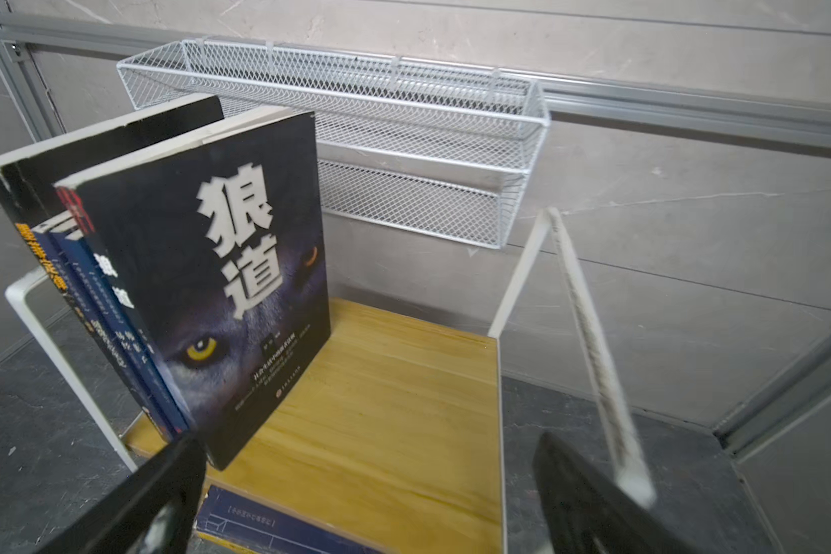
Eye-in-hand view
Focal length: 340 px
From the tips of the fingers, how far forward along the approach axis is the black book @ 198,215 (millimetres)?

Looks like 107 mm.

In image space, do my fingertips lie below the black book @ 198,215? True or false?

True.

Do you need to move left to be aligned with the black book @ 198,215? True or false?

true

